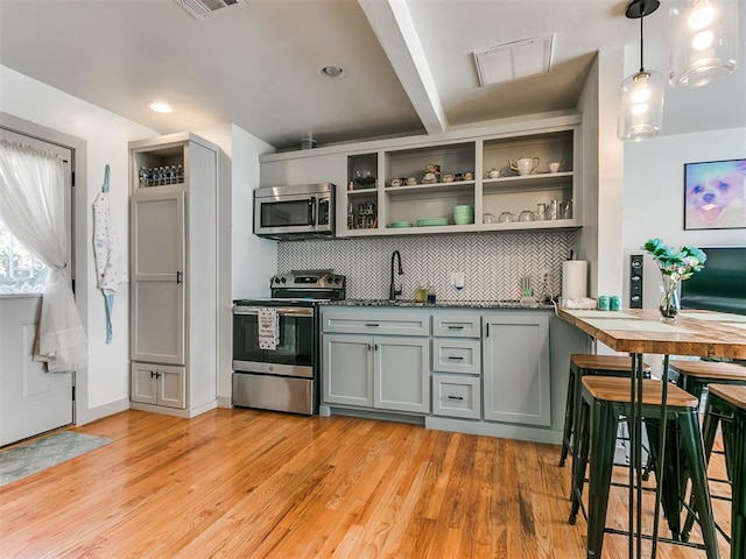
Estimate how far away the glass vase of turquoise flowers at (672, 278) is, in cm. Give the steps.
Edges: (663, 241), (663, 317)
Physical span ~ 33.8 cm
Apparent span = 317 - 241 = 76 px
Focal length ~ 390 px
Distance = focal length * physical span / apparent span = 390 * 33.8 / 76 = 173.4 cm
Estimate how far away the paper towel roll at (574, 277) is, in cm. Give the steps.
Edges: (574, 260), (574, 298)
Physical span ~ 24.7 cm
Apparent span = 298 - 260 = 38 px
Distance = focal length * physical span / apparent span = 390 * 24.7 / 38 = 253.5 cm
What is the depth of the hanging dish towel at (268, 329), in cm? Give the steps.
Edges: (267, 307), (269, 350)
Physical span ~ 35.1 cm
Apparent span = sqrt((269 - 267)**2 + (350 - 307)**2) = 43 px
Distance = focal length * physical span / apparent span = 390 * 35.1 / 43 = 318.3 cm
